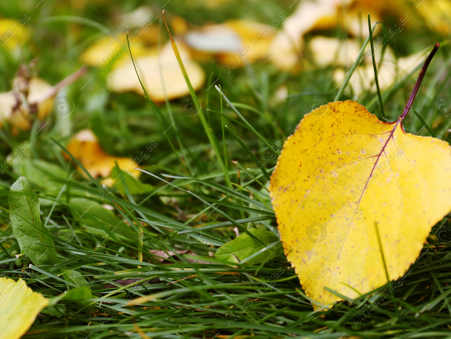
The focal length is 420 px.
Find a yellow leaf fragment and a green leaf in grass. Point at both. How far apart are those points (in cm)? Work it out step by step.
Yellow leaf fragment: pixel (359, 198), depth ≈ 12.0 cm
Green leaf in grass: pixel (30, 225), depth ≈ 13.6 cm
Difference across the image ≈ 10.3 cm
Depth difference = 13.6 − 12.0 = 1.6 cm
Distance = √(difference across the image² + depth difference²) = √(10.3² + 1.6²) = 10.4 cm
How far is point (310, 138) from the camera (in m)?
0.119
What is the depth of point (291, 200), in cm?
11.7
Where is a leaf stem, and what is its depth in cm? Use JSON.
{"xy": [420, 81], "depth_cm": 13.0}
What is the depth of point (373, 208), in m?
0.118
